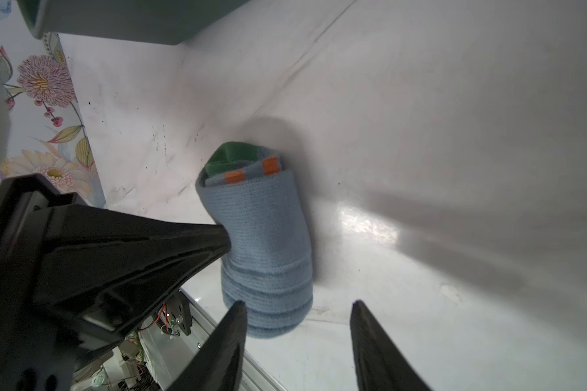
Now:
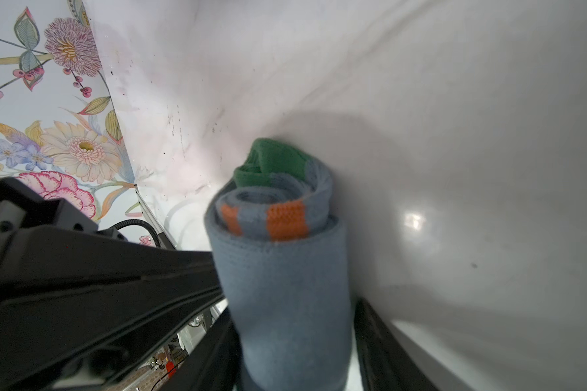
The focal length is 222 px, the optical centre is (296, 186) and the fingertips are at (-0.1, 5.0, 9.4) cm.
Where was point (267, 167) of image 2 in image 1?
[231, 157]
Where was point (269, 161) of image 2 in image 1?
[233, 154]
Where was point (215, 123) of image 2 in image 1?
[197, 134]
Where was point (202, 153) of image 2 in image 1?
[185, 160]
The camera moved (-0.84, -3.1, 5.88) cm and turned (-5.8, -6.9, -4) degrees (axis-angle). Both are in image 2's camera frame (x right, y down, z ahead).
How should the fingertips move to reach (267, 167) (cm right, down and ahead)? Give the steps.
Same point in image 1: (231, 157)
Lens distortion: small
Without the rotation = (231, 157) rotated by (5.8, 6.9, 4) degrees = (261, 131)
Disparity in y = 131 - 167 = -36 px
Pixels from centre = 131 - 186 = -55 px
Depth = (focal length * move down - pixels from centre * move ahead) / disparity = (222 * (-3.1) - (-55) * 5.88) / (-36) = (-688.2 - (-323.4)) / (-36) = -364.8 / (-36) = 10.1 cm
Right of the camera = (x - centre x) * depth / focal length = (267 - 296) * 10.1 / 222 = -1.3 cm
Down from the camera = (y - centre y) * depth / focal length = (167 - 186) * 10.1 / 222 = -0.9 cm
Offset = (right, down, depth) - fingertips = (-1.3, -0.9, 10.1) - (-0.1, 5.0, 9.4) = (-1.2, -5.9, 0.7) cm
Between the fingers? no
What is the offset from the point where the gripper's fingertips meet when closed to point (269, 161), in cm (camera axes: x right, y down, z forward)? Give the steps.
Same point in image 1: (233, 154)
Lens distortion: small, but non-square pixels can throw off triangulation
Depth: about 9.7 cm
Right of the camera = (x - centre x) * depth / focal length = (269 - 296) * 9.7 / 222 = -1.2 cm
Down from the camera = (y - centre y) * depth / focal length = (161 - 186) * 9.7 / 222 = -1.1 cm
Offset = (right, down, depth) - fingertips = (-1.2, -1.1, 9.7) - (-0.1, 5.0, 9.4) = (-1.1, -6.1, 0.3) cm
Between the fingers? no
